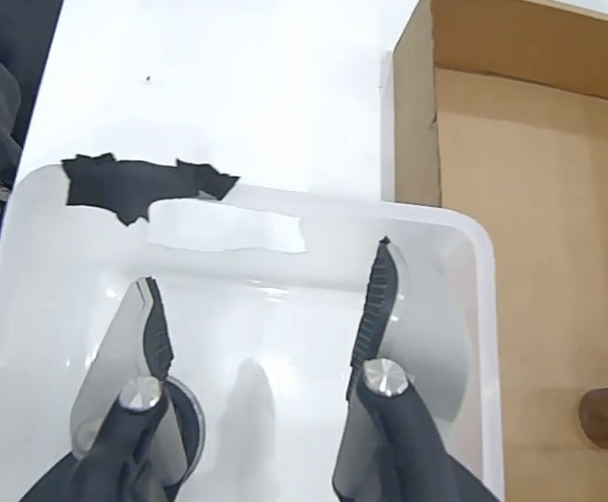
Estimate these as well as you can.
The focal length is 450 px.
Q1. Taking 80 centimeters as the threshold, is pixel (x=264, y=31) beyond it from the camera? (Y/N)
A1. N

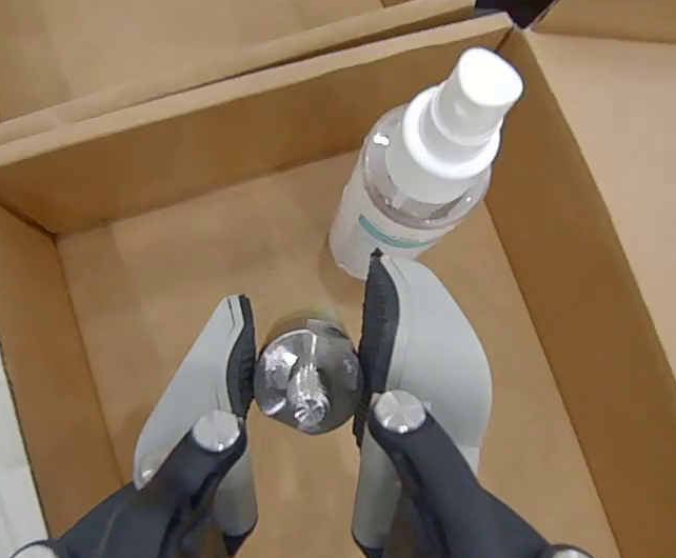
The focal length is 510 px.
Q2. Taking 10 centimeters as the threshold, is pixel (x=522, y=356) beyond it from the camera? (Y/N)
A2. Y

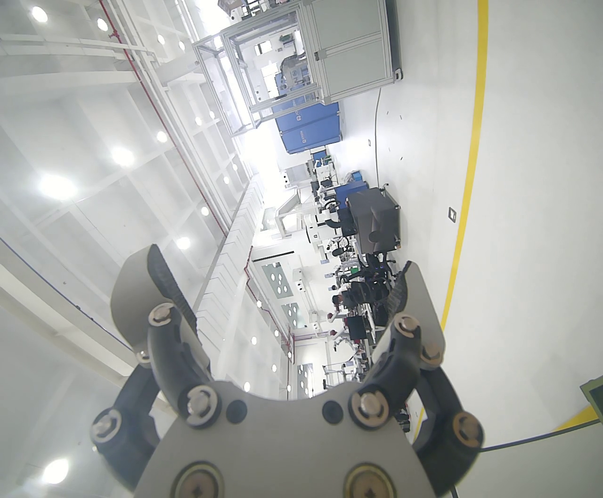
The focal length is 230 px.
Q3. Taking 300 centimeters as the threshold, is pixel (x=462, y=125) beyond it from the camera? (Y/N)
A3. N

